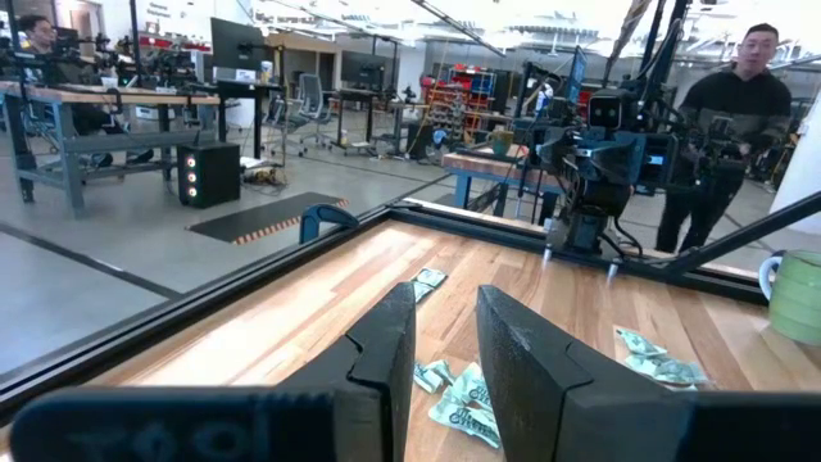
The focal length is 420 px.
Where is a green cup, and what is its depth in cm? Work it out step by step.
Position in the image: (793, 294)
Opposite edges: (790, 252), (790, 338)
Size in the image = 338 - 252 = 86 px
Actual size: about 11.4 cm
Distance = focal length * actual size / size in the image = 420 * 11.4 / 86 = 55.7 cm
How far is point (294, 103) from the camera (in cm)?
482.7
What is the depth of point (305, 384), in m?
0.058
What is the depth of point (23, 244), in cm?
240.1
